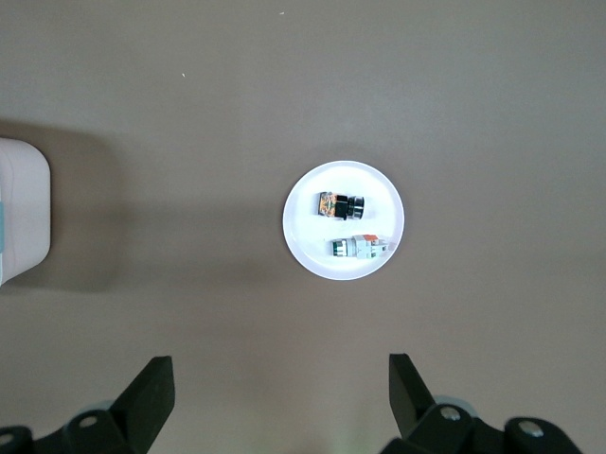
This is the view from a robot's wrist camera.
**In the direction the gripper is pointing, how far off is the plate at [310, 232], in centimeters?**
Approx. 40.9cm.

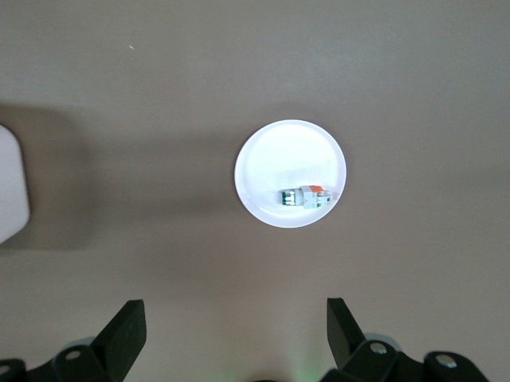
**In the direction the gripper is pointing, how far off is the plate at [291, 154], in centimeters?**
Approx. 35.9cm.

